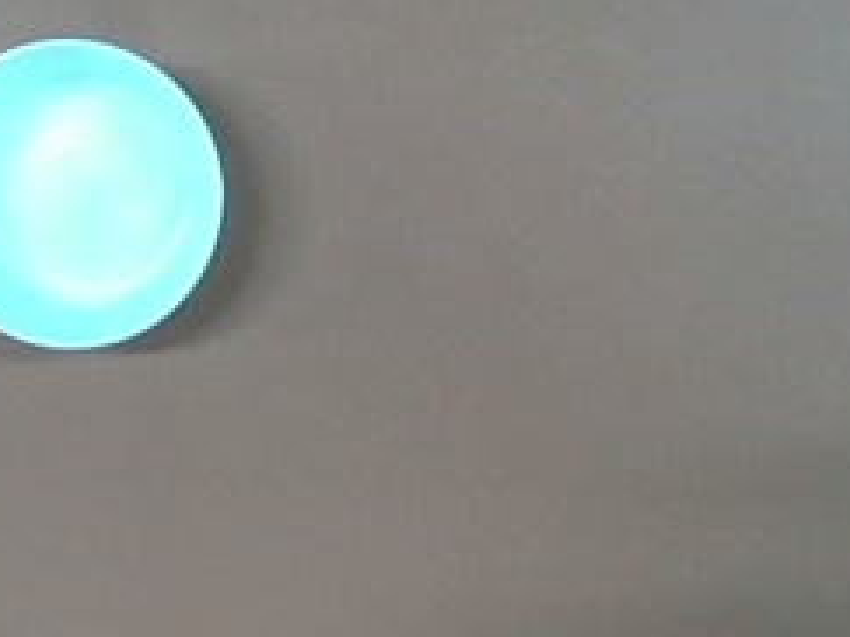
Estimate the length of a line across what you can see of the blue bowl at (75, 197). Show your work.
True size ≈ 12.1 cm
Edge pixels: (71, 40), (71, 348)
Apparent size = 348 - 40 = 308 px
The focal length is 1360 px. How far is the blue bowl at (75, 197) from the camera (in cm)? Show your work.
Distance = focal length * true size / apparent size = 1360 * 12.1 / 308 = 53.4 cm
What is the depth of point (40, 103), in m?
0.555
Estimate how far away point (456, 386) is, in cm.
57.3
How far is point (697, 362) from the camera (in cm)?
56.7
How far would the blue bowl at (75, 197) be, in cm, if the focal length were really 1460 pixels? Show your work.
Distance = focal length * true size / apparent size = 1460 * 12.1 / 308 = 57.4 cm
